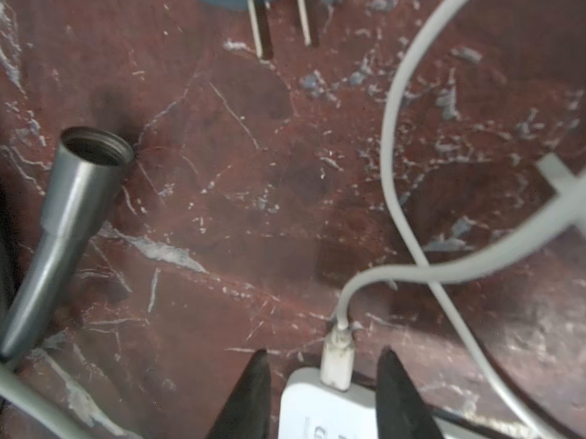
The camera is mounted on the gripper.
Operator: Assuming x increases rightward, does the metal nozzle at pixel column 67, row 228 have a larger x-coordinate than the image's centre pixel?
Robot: No
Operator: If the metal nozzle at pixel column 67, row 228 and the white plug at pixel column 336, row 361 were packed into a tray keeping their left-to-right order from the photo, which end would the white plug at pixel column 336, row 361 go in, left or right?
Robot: Right
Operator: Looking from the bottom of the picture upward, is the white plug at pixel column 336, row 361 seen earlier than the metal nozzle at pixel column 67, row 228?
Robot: Yes
